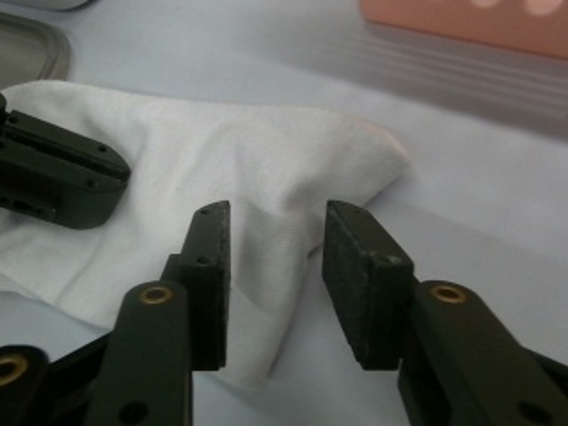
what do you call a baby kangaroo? a joey
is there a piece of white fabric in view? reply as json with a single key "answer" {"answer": "yes"}
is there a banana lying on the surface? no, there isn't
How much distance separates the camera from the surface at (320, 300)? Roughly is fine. The surface at (320, 300) sits about 4 inches away.
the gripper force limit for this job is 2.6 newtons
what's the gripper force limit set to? the gripper force limit is 2.6 newtons.
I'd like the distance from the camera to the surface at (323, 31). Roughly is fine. 6 inches, roughly.
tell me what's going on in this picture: a white piece of fabric lies on a pale surface near black gripper jaws, with another black gripper-like part on the left and part of a coral-coloured item with holes at the top right.
